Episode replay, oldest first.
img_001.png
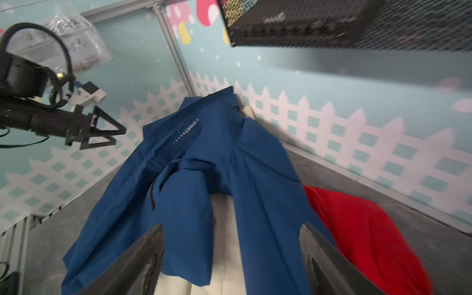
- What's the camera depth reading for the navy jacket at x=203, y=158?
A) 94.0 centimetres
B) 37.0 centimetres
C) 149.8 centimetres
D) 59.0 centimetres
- B
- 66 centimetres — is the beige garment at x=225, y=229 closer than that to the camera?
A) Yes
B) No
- A
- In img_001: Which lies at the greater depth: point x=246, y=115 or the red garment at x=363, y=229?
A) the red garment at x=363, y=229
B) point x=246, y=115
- B
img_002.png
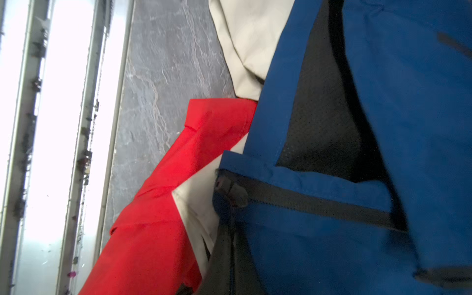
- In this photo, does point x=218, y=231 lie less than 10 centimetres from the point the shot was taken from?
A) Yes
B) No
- A
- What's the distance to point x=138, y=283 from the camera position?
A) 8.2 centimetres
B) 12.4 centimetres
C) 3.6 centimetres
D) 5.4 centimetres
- A
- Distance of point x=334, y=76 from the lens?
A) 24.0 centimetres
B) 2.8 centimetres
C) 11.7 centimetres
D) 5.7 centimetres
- C
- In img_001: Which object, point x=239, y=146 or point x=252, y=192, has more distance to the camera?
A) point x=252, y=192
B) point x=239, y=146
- B
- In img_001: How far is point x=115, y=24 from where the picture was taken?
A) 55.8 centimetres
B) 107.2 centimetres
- A
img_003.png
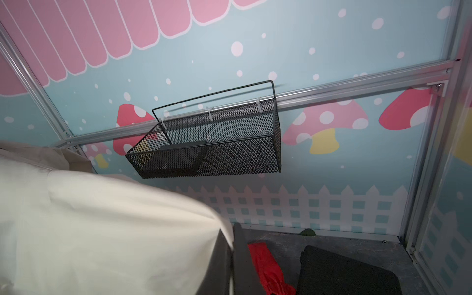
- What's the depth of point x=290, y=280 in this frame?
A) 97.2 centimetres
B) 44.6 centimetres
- B
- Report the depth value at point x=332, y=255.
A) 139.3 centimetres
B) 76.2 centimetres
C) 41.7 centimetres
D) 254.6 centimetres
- C
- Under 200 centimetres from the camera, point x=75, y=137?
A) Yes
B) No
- A
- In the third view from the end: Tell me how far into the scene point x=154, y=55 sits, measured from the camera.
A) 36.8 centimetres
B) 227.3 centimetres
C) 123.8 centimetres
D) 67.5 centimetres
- D
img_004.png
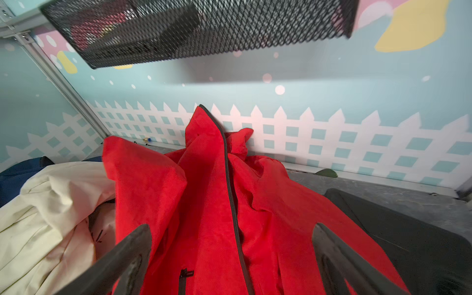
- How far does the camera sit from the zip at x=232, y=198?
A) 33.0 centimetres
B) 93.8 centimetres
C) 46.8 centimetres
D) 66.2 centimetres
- A
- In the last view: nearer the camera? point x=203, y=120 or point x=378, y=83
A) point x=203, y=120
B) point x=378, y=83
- B
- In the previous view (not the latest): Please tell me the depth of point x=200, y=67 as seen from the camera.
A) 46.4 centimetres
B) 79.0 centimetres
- A
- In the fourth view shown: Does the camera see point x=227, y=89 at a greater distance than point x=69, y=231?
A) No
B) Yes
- B
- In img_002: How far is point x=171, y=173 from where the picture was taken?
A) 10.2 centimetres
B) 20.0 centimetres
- A
